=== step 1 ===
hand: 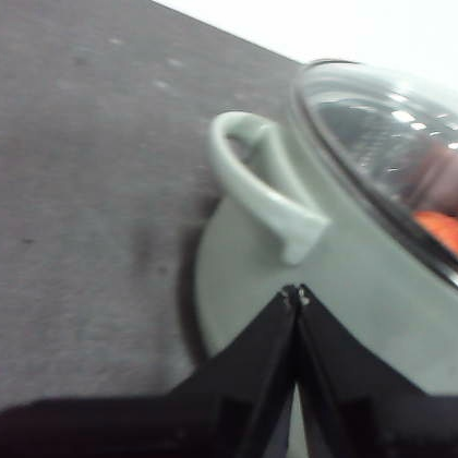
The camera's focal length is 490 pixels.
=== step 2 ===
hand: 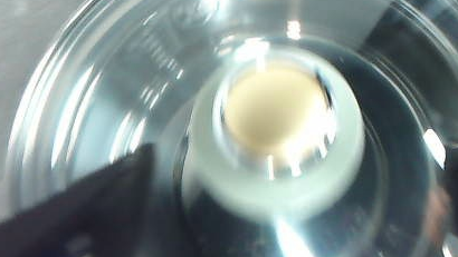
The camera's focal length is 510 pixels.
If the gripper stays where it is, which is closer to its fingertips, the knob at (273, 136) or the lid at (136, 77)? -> knob
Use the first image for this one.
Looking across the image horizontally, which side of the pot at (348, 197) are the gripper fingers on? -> left
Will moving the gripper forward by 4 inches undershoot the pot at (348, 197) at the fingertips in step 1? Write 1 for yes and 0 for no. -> 0
